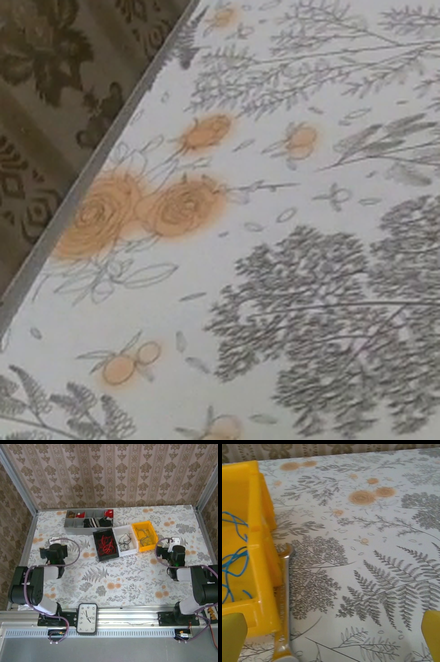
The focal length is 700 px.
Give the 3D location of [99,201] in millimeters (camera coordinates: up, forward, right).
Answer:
(7, 289, -48)

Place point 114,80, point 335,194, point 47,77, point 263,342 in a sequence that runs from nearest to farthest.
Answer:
point 263,342 → point 335,194 → point 47,77 → point 114,80

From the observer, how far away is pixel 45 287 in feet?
0.88

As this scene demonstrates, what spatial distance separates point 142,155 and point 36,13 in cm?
12.3

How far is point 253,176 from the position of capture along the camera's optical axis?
0.26 m

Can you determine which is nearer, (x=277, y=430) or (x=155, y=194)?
(x=277, y=430)

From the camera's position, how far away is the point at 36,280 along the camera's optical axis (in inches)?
10.83

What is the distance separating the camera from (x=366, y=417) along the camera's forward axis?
0.18 metres

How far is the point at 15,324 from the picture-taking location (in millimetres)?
264

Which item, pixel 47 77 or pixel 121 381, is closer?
pixel 121 381

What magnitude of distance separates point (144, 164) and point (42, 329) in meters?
0.08

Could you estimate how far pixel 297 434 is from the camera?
0.615 ft

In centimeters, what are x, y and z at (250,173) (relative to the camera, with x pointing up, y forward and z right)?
(1.7, 26.3, 1.2)

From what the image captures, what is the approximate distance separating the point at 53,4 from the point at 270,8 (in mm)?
122

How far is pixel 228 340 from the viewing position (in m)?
0.22

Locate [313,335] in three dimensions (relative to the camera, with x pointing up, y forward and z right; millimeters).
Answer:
(-34, 205, 28)

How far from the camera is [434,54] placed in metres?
0.26

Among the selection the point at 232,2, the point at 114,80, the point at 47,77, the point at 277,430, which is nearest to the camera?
the point at 277,430

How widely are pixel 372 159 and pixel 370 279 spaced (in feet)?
0.17

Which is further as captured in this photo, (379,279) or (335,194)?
(335,194)

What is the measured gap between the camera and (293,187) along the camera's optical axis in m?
0.25

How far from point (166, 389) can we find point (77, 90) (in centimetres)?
22.6

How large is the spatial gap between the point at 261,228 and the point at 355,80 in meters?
0.08
